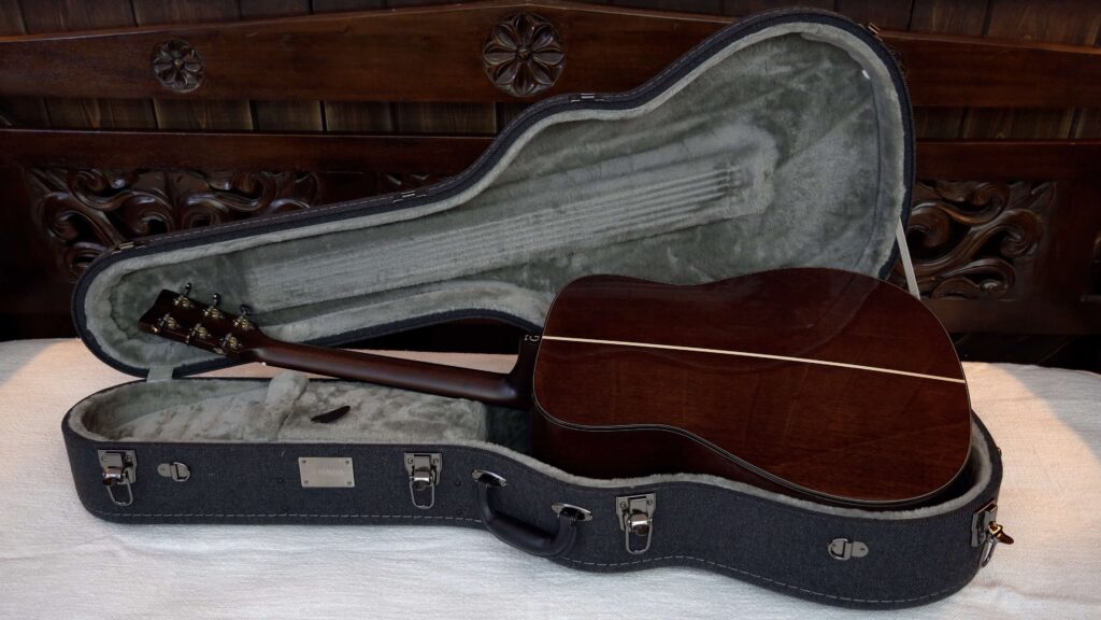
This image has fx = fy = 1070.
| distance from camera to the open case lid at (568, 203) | 4.7 ft |
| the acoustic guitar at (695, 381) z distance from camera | 4.1 ft |
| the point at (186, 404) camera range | 4.7 ft |
